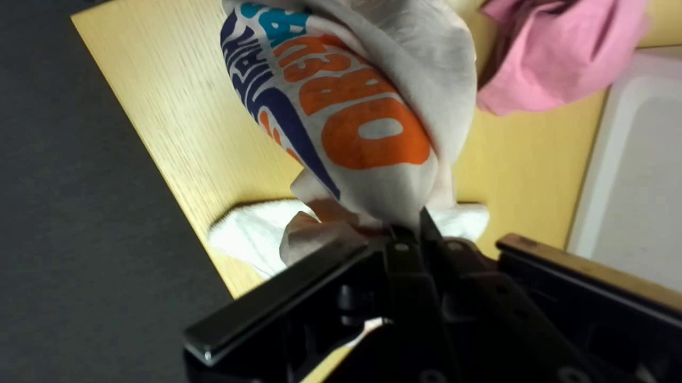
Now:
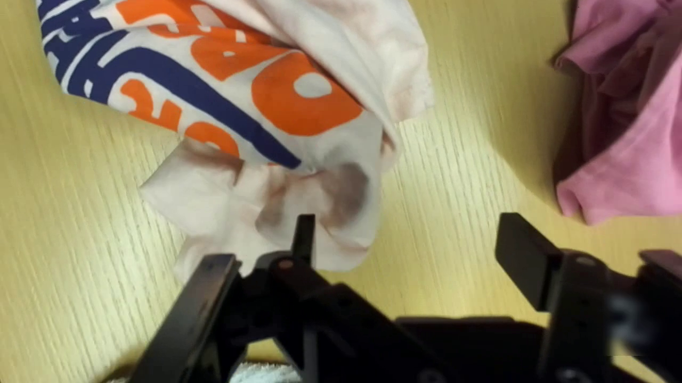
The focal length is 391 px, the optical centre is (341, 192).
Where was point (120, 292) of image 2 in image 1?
[229, 166]
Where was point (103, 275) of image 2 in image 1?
[219, 158]
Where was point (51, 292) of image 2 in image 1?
[195, 167]
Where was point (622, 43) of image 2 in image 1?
[519, 1]
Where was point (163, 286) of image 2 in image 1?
[250, 162]
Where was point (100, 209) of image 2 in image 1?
[213, 124]
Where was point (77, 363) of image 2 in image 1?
[213, 200]
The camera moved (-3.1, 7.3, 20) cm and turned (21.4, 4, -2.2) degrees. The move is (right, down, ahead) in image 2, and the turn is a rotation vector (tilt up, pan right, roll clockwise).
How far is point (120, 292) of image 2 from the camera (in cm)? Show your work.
Same point in image 1: (229, 166)
Lens distortion: small
With the camera's turn undone = (229, 166) rotated by (-21.4, -4, 2.2) degrees = (191, 312)
Shift in x = 191 - 120 = 71 px
Pixels from centre = 191 - 341 = -150 px
Depth = (focal length * move right - pixels from centre * move ahead) / shift = (391 * (-3.1) - (-150) * 20) / 71 = (-1212.1 - (-3000)) / 71 = 1787.9 / 71 = 25.2 cm
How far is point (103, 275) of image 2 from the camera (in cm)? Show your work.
Same point in image 1: (219, 158)
Lens distortion: small
With the camera's turn undone = (219, 158) rotated by (-21.4, -4, 2.2) degrees = (181, 303)
Shift in x = 181 - 103 = 78 px
Pixels from centre = 181 - 341 = -160 px
Depth = (focal length * move right - pixels from centre * move ahead) / shift = (391 * (-3.1) - (-160) * 20) / 78 = (-1212.1 - (-3200)) / 78 = 1987.9 / 78 = 25.5 cm
